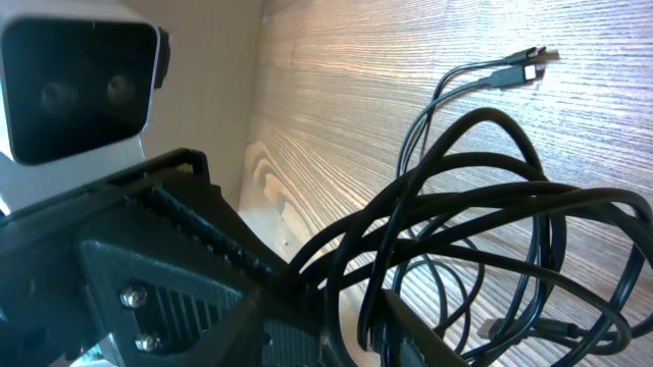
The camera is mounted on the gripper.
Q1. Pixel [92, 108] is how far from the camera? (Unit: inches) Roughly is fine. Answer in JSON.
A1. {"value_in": 4}

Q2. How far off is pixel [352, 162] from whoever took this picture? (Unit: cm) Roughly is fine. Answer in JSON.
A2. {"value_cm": 41}

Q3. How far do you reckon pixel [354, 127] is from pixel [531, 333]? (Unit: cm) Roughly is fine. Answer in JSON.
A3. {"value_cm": 28}

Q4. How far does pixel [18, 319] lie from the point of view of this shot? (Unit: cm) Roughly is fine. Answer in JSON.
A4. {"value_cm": 9}

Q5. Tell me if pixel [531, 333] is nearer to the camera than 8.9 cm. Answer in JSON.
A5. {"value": false}

